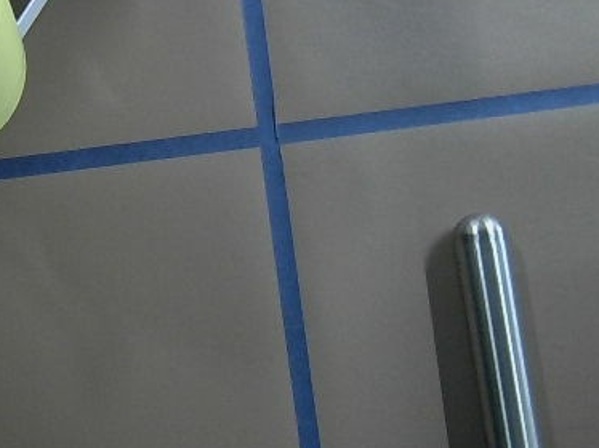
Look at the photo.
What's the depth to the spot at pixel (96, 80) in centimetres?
35.0 centimetres.
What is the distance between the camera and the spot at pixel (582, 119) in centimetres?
37.8 centimetres.
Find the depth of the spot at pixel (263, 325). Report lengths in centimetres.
35.8 centimetres.
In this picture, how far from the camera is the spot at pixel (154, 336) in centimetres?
35.1 centimetres.
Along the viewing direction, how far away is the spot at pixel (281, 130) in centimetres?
36.1 centimetres.
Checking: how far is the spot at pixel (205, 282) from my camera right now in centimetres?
35.5 centimetres.
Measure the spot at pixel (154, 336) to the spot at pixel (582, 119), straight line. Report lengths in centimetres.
23.2 centimetres.
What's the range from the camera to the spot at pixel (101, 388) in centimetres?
34.8 centimetres.
